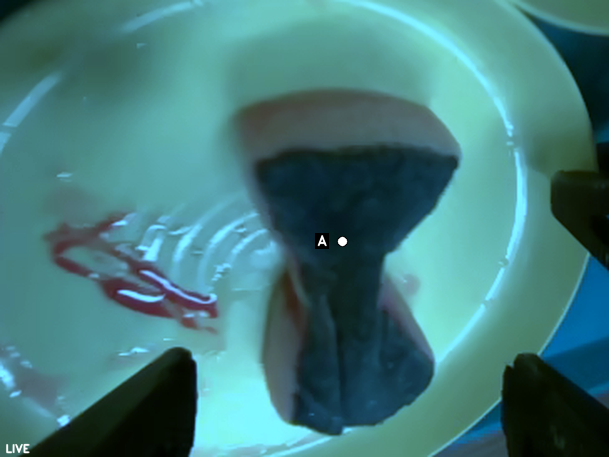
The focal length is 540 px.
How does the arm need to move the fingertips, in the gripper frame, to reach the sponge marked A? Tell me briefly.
1 mm to the left, 6 mm up and 35 mm forward in the gripper frame.
